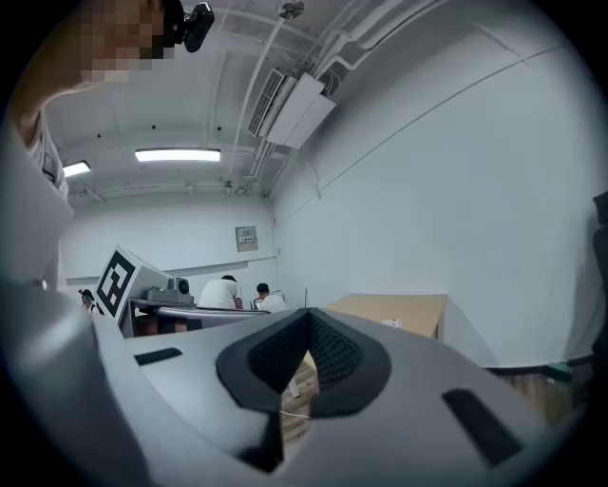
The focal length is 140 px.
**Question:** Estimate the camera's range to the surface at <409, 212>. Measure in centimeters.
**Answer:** 98 centimeters

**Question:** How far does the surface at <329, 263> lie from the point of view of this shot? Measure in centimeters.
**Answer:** 182 centimeters

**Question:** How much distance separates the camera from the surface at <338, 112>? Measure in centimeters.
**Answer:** 137 centimeters

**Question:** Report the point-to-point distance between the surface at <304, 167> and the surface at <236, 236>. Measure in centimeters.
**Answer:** 186 centimeters

